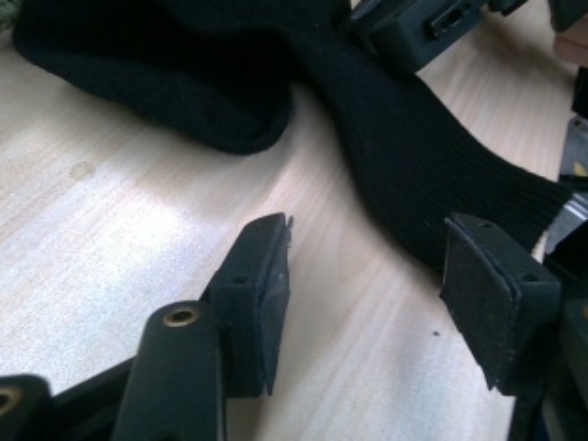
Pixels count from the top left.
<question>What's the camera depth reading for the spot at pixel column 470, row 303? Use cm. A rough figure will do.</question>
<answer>8</answer>
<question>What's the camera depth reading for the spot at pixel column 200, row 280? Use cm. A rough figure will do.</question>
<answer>12</answer>
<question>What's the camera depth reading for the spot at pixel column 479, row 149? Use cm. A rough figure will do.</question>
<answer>16</answer>
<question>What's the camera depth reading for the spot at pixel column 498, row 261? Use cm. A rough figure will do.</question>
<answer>7</answer>
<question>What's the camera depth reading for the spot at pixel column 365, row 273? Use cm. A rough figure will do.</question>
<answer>13</answer>
